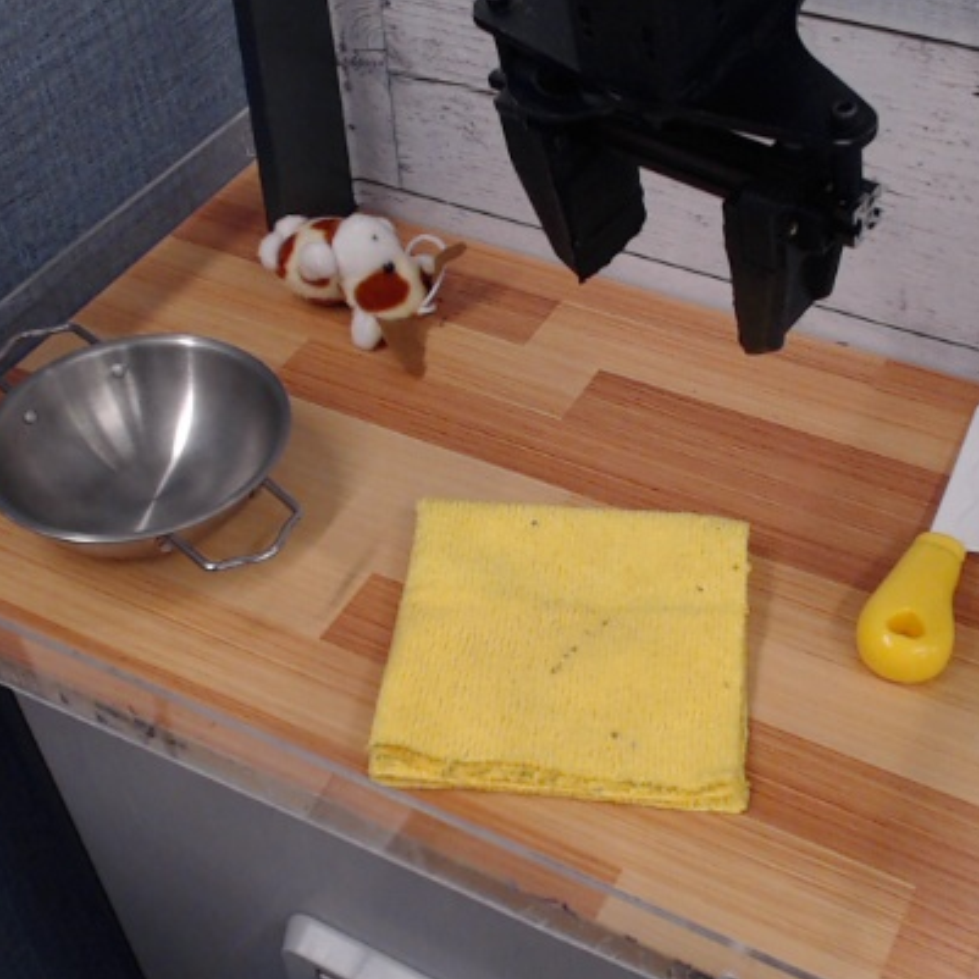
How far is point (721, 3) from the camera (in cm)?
29.6
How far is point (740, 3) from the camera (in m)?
0.301
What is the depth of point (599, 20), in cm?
29.7
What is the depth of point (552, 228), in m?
0.361
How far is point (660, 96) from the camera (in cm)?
30.1
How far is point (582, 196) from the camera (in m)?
0.356
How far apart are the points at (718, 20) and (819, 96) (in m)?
0.025
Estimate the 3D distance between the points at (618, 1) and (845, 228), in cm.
6.4
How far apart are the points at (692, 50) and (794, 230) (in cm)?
4.2
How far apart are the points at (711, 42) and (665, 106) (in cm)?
1.5
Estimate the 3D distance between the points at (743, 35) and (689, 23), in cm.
2.0
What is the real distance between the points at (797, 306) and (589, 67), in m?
0.074
